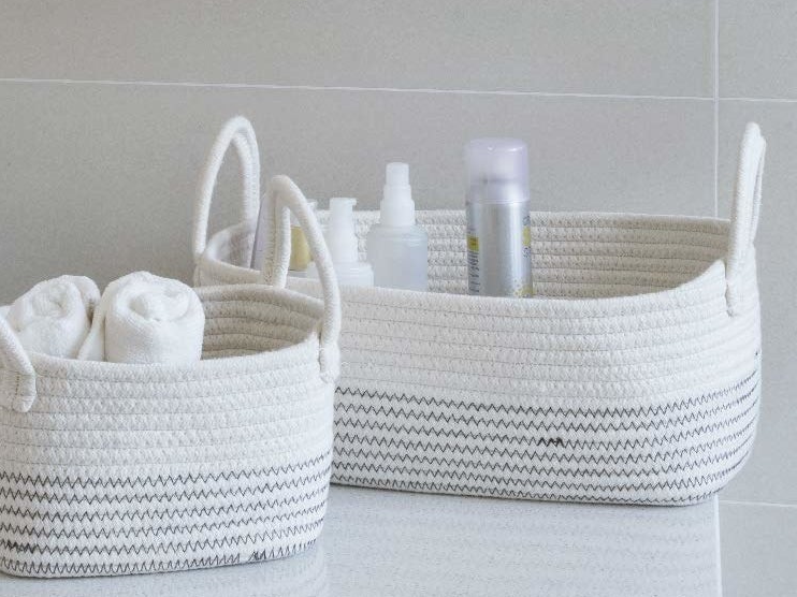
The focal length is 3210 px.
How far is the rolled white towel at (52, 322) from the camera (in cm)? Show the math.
Opposite edges: (3, 312), (93, 312)
True size ≈ 5.9 cm
Size in the image = 93 − 3 = 90 px
Depth = focal length × true size ÷ size in the image = 3210 × 5.9 ÷ 90 = 210.4 cm
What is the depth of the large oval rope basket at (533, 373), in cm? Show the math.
Opposite edges: (192, 273), (756, 280)
True size ≈ 38.2 cm
Size in the image = √((756 − 192)² + (280 − 273)²) = 564 px
Depth = focal length × true size ÷ size in the image = 3210 × 38.2 ÷ 564 = 217.4 cm
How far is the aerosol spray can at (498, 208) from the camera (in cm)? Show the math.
Opposite edges: (496, 140), (500, 297)
True size ≈ 11.2 cm
Size in the image = √((500 − 496)² + (297 − 140)²) = 157 px
Depth = focal length × true size ÷ size in the image = 3210 × 11.2 ÷ 157 = 229.0 cm
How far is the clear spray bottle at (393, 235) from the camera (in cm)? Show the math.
Opposite edges: (394, 162), (399, 289)
True size ≈ 9.1 cm
Size in the image = √((399 − 394)² + (289 − 162)²) = 127 px
Depth = focal length × true size ÷ size in the image = 3210 × 9.1 ÷ 127 = 230.0 cm
